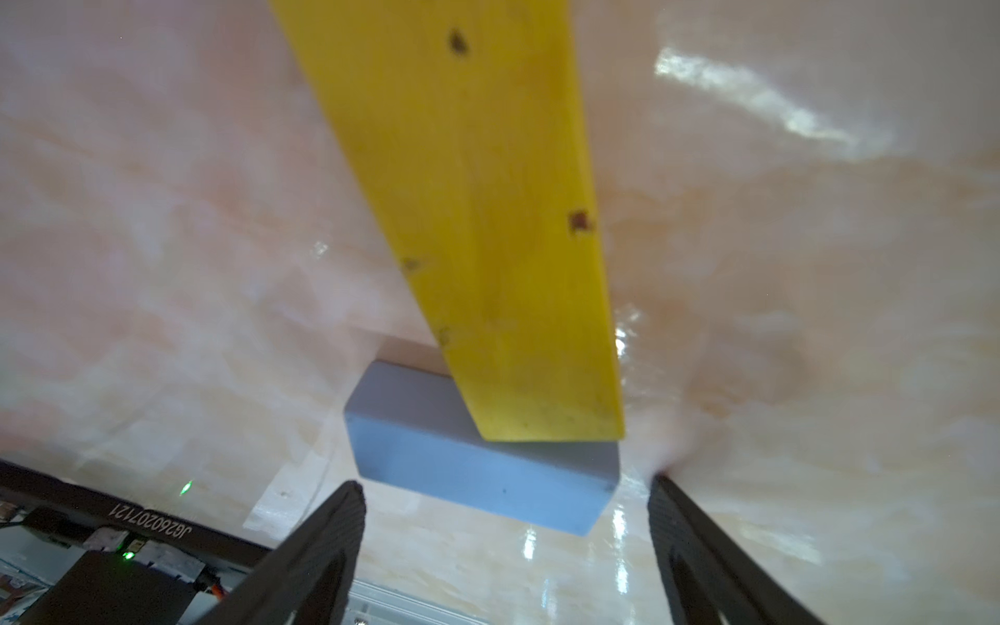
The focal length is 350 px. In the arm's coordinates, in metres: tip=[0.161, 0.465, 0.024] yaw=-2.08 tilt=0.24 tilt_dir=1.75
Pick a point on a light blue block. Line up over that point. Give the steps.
Light blue block: at (422, 450)
Going straight down, the gripper lands at: (501, 505)
Error right in the image ≈ -0.019 m
Error up in the image ≈ 0.023 m
Image right, in the arm's axes = (cos(yaw), sin(yaw)) = (cos(-2.08), sin(-2.08)) = (-0.487, -0.873)
Image up, in the arm's axes = (-sin(yaw), cos(yaw)) = (0.873, -0.487)
Move = error right * image right + error up * image up = -0.019 * (-0.487, -0.873) + 0.023 * (0.873, -0.487) = (0.029, 0.005) m
Goal = tip + move = (0.161, 0.465) + (0.029, 0.005) = (0.190, 0.470) m
Length of the move = sqrt(0.029^2 + 0.005^2) = 0.029 m
Lined up before the move (within 0.02 m)? 0.029 >= 0.02, so no
